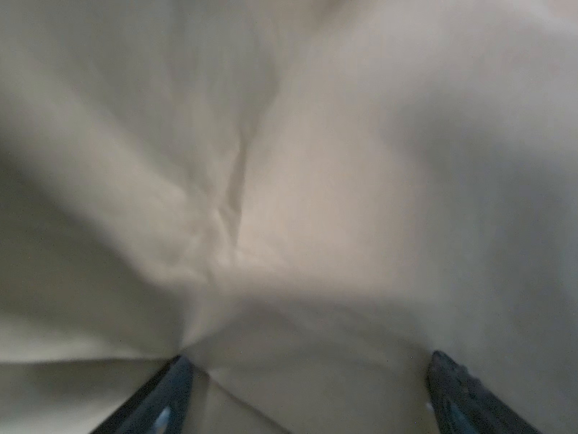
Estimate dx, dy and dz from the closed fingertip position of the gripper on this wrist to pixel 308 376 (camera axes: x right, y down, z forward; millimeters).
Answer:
(3, 8, 6)

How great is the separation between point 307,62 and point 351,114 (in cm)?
3.1

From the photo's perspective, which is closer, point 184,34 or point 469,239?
point 469,239

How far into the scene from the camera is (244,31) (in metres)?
0.118

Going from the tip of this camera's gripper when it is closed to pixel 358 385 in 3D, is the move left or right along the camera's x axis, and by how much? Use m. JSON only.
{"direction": "right", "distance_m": 0.023}

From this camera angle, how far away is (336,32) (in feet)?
0.374

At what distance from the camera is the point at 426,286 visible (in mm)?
98

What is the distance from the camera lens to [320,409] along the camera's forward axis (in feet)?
0.316

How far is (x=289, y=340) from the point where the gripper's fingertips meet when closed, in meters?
0.011

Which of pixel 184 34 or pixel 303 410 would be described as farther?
pixel 184 34

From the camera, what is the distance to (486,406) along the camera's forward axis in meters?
0.061

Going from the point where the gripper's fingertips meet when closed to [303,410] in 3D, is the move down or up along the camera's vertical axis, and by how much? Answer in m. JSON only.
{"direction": "down", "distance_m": 0.021}

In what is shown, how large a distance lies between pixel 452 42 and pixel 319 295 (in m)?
0.122

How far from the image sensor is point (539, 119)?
100 mm

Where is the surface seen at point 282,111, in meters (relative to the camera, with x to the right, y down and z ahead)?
(-0.002, -0.044, 0.112)

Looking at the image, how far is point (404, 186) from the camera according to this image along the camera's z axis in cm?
10.3

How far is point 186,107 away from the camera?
0.379 ft

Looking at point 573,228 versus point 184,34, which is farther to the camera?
point 184,34

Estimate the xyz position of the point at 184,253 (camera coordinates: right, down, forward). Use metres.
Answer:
(-0.045, 0.015, 0.109)

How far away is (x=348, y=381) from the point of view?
0.097 metres

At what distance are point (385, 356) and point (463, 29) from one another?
0.140m

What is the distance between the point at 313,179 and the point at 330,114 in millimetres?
29

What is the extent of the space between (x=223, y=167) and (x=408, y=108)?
0.282 ft

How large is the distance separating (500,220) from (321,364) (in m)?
0.095

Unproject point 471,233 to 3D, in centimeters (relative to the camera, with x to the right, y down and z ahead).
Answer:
(7.8, 0.7, 9.8)
